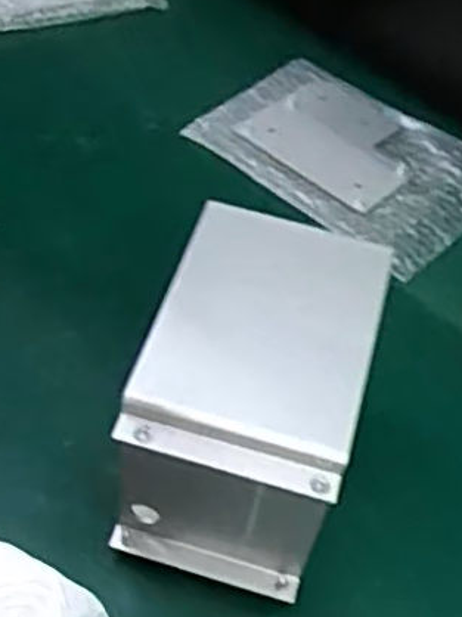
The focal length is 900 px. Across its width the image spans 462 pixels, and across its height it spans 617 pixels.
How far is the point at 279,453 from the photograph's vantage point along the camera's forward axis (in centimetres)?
40.0

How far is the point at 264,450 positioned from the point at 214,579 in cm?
11.2

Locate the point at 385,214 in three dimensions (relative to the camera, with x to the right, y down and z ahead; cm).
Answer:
(11.8, -7.0, 70.7)

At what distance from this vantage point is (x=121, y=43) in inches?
31.87

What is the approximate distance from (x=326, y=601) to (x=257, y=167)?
0.370 meters

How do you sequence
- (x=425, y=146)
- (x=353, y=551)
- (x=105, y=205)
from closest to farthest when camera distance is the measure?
(x=353, y=551)
(x=105, y=205)
(x=425, y=146)

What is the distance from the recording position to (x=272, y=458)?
400 millimetres

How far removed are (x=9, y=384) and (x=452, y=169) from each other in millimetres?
398

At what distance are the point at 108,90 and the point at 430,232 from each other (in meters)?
0.296

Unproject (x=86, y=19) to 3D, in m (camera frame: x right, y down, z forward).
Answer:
(-0.128, -0.251, 0.815)

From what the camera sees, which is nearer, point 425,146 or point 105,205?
point 105,205

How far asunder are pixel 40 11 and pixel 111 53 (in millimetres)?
69

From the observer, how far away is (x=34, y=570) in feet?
0.994

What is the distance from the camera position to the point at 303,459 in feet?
1.309

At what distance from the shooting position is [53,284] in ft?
2.066

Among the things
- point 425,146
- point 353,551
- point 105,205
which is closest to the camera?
point 353,551

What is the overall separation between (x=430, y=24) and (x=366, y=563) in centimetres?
55.7

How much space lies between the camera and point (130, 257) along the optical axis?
2.109 ft

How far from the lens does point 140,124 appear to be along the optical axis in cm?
74.9

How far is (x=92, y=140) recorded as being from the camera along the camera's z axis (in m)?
0.716

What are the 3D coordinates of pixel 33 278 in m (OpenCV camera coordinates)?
(-0.139, -0.021, 0.629)
